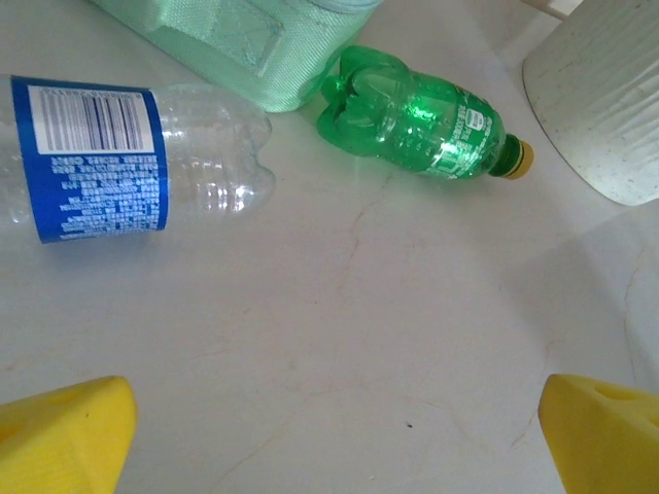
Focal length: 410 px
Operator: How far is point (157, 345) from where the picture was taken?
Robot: The depth is 16.7 cm.
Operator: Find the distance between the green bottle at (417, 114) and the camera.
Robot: It's roughly 23.3 cm from the lens.
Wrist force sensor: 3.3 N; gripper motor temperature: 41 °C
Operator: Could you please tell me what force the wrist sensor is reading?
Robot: The wrist force sensor is reading 3.3 N.
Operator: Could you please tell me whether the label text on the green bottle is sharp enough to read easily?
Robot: No, the text on the green bottle is too blurry to read easily.
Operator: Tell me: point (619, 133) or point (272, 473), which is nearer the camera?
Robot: Looks like point (272, 473).
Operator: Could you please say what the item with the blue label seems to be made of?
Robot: It seems to be made of clear plastic.
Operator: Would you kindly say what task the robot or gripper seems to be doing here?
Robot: It may be getting ready to pick up one of the items on the surface, though nothing is being gripped yet.
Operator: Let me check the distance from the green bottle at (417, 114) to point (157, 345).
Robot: roughly 18.1 cm
